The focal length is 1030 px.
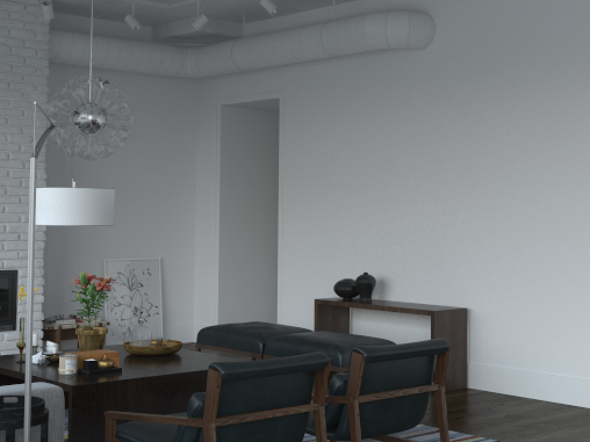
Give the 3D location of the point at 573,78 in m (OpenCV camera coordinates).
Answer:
(1.99, -1.02, 7.26)

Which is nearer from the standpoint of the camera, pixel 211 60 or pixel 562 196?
pixel 562 196

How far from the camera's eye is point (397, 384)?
5.23m

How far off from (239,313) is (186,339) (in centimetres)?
61

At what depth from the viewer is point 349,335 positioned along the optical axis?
24.1 feet

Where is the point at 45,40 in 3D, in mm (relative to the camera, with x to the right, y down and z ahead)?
(-2181, -1590, 9051)

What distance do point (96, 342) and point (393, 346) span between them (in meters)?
2.40

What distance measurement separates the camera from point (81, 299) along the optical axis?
21.8 feet

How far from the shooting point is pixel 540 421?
264 inches

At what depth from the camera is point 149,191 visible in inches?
411

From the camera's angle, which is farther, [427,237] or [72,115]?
[427,237]

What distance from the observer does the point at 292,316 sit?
9632 millimetres

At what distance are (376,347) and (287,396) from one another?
55 cm

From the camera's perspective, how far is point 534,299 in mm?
7530

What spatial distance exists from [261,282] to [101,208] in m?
5.40

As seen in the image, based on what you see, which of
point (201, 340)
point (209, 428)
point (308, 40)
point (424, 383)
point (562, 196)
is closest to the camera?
point (209, 428)

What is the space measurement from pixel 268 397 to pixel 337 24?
4577mm

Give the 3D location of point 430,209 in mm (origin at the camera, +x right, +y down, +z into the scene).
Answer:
(1096, -94, 8310)

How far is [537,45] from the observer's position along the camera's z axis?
749cm

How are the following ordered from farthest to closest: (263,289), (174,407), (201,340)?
(263,289) → (201,340) → (174,407)

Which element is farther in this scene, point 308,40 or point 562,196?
point 308,40

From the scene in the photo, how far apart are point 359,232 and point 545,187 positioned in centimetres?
199

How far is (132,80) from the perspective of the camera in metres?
10.3
